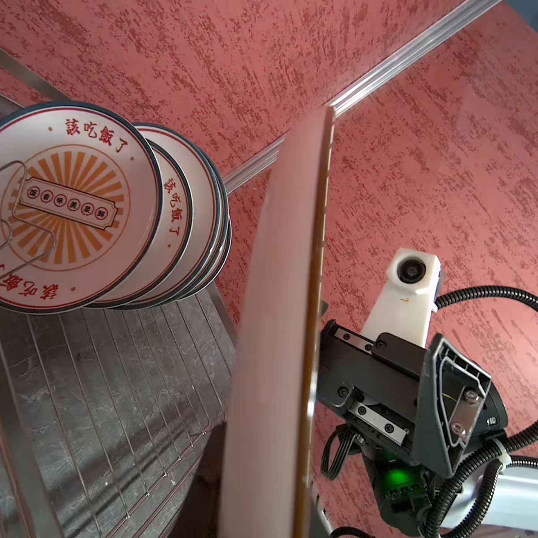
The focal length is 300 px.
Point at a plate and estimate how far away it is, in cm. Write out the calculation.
Location: (60, 208)
Opposite edges: (34, 105), (92, 300)
Apparent size = sqrt((92 - 34)^2 + (300 - 105)^2) = 203 px
Physical size ≈ 17.8 cm
Distance = focal length * physical size / apparent size = 300 * 17.8 / 203 = 26.3 cm
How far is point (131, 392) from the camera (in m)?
0.358
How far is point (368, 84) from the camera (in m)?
0.790
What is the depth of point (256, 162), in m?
0.864
